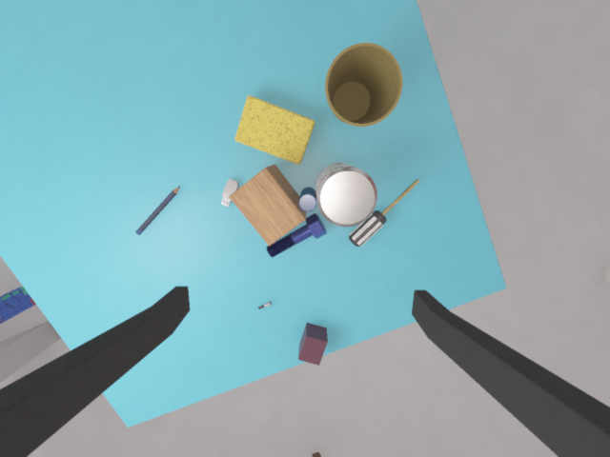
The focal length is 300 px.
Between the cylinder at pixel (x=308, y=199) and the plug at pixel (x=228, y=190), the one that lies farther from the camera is the plug.
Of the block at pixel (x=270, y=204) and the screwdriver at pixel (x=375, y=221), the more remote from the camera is the screwdriver.
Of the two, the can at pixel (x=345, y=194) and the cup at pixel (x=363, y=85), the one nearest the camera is the can.
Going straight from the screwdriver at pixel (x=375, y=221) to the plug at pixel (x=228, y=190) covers 22 cm.
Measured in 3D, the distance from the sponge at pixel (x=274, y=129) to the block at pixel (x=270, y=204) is 11 cm.
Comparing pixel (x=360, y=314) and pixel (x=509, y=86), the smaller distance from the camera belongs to pixel (x=360, y=314).
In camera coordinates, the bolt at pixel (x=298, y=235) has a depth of 43 cm.
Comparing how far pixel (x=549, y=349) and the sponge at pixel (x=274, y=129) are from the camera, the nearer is the sponge at pixel (x=274, y=129).
